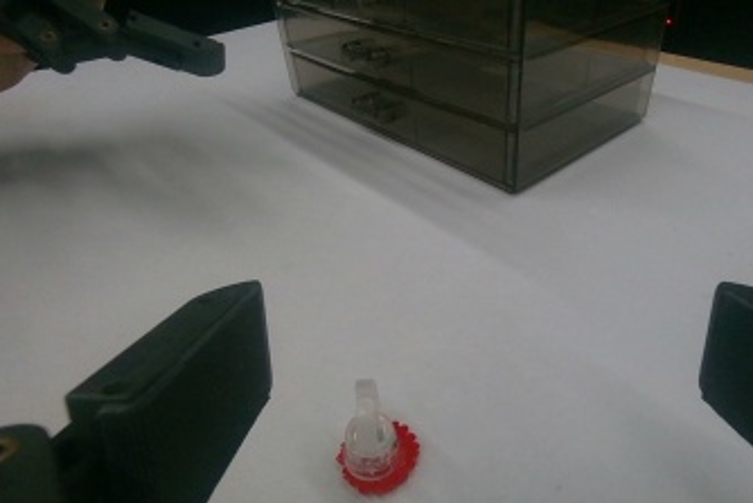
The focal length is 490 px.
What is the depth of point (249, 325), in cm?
7.9
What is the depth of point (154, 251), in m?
0.232
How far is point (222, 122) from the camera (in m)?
0.351
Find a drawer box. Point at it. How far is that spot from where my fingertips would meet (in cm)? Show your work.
Where the fingertips would meet: pixel (470, 299), depth ≈ 11.2 cm
Drawer box: pixel (485, 77), depth ≈ 23.3 cm
Ahead = object depth - fingertip depth = 23.3 - 11.2 = 12.1 cm
Right of the fingertips ≈ 1.7 cm
Down from the fingertips ≈ -9.8 cm
Straight-line distance = √(ahead² + right² + down²) = √(12.1² + 1.7² + (-9.8)²) = 15.7 cm
